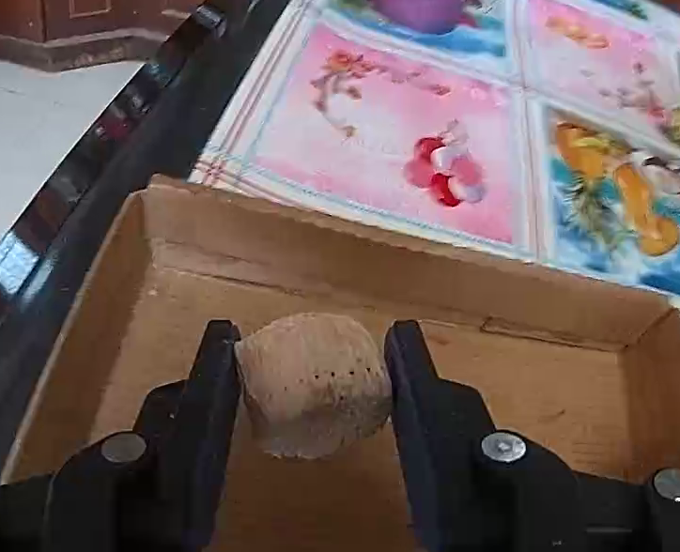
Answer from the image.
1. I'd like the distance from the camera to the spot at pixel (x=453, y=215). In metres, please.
Depth: 0.253 m.
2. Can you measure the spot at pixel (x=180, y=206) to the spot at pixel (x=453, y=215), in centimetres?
Around 12.5 cm.
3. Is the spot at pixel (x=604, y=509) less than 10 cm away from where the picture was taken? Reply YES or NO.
YES
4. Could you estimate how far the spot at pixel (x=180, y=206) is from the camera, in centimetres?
I'd say 17.9 cm.
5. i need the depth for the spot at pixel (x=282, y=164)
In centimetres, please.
About 24.6 cm from the camera.
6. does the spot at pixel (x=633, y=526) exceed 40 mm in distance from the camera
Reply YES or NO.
YES
